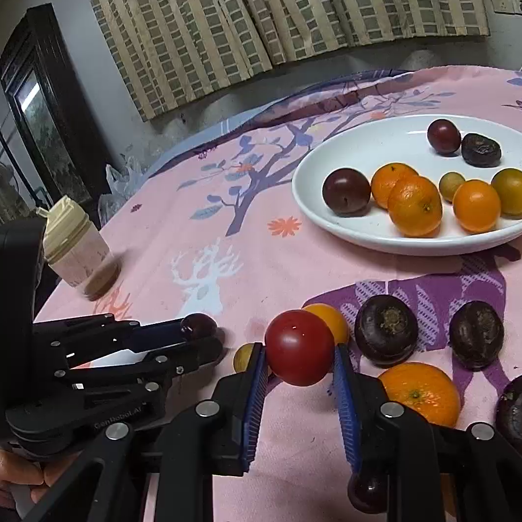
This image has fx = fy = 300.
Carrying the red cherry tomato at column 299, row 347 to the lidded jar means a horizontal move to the left in the frame.
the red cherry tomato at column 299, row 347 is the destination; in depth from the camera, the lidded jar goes closer
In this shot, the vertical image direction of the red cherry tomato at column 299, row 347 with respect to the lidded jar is down.
